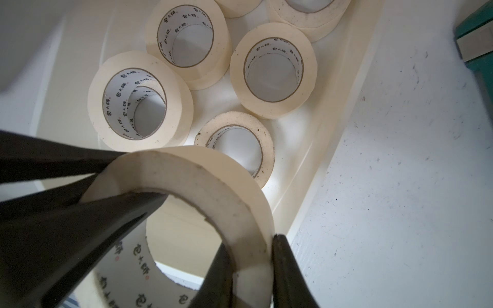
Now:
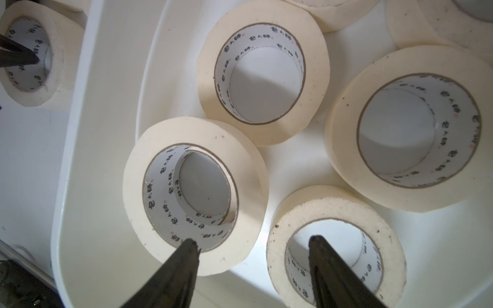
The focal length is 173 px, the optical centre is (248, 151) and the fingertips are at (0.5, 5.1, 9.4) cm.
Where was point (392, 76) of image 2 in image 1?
[260, 38]
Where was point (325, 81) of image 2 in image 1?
[225, 41]
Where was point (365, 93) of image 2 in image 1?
[247, 48]
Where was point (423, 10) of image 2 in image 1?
[272, 4]
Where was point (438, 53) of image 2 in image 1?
[281, 26]
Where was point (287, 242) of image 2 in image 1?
[206, 144]
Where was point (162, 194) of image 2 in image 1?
[118, 112]
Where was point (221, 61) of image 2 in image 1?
[162, 28]
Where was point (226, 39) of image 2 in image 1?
[165, 13]
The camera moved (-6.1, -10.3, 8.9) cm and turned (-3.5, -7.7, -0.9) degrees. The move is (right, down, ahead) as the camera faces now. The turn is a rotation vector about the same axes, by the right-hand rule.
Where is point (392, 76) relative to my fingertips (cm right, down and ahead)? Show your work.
Match in image 1: (260, 38)
Lens distortion: small
Corrected for the turn = (260, 38) rotated by (3.5, 7.7, 0.9) degrees = (287, 20)
Disparity in x = 287 - 392 = -105 px
Pixels from centre = 287 - 248 = 39 px
Depth = (focal length * move right - pixels from centre * move ahead) / disparity = (173 * (-6.1) - 39 * 8.9) / (-105) = (-1055.3 - 347.1) / (-105) = -1402.4 / (-105) = 13.4 cm
Right of the camera ~ 11.2 cm
Down from the camera ~ -5.4 cm
Offset = (right, down, depth) - fingertips = (11.2, -5.4, 13.4) - (0.5, 5.1, 9.4) = (10.7, -10.5, 4.0) cm
Between the fingers? no
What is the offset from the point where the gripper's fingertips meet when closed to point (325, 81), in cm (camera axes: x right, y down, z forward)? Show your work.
Match in image 1: (225, 41)
Lens distortion: small
Corrected for the turn = (225, 41) rotated by (3.5, 7.7, 0.9) degrees = (250, 26)
Disparity in x = 250 - 325 = -75 px
Pixels from centre = 250 - 248 = 2 px
Depth = (focal length * move right - pixels from centre * move ahead) / disparity = (173 * (-6.1) - 2 * 8.9) / (-75) = (-1055.3 - 17.8) / (-75) = -1073.1 / (-75) = 14.3 cm
Right of the camera ~ 6.5 cm
Down from the camera ~ -5.5 cm
Offset = (right, down, depth) - fingertips = (6.5, -5.5, 14.3) - (0.5, 5.1, 9.4) = (6.0, -10.6, 4.9) cm
Between the fingers? no
